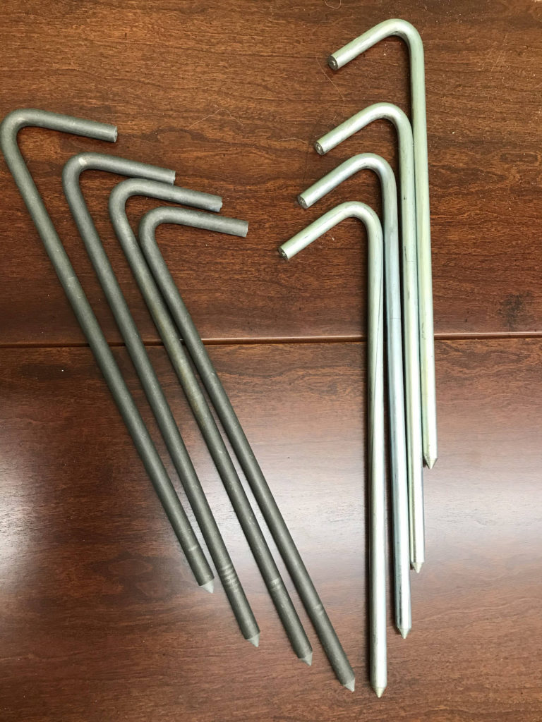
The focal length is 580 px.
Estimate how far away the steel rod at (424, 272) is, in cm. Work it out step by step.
Edge pixels: (388, 19), (425, 465)
True size ≈ 29.5 cm
Apparent size = √((425 − 388)² + (465 − 19)²) = 448 px
Distance from the camera = focal length × true size / apparent size = 580 × 29.5 / 448 = 38.2 cm
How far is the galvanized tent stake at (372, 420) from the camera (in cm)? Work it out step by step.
Edge pixels: (362, 203), (372, 691)
True size ≈ 30.4 cm
Apparent size = √((372 − 362)² + (691 − 203)²) = 488 px
Distance from the camera = focal length × true size / apparent size = 580 × 30.4 / 488 = 36.1 cm
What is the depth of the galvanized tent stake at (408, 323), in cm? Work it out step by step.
Edge pixels: (329, 131), (423, 559)
True size ≈ 28.2 cm
Apparent size = √((423 − 329)² + (559 − 131)²) = 438 px
Distance from the camera = focal length × true size / apparent size = 580 × 28.2 / 438 = 37.3 cm
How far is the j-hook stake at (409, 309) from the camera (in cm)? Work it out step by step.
Edge pixels: (324, 135), (421, 567)
True size ≈ 28.5 cm
Apparent size = √((421 − 324)² + (567 − 135)²) = 443 px
Distance from the camera = focal length × true size / apparent size = 580 × 28.5 / 443 = 37.3 cm
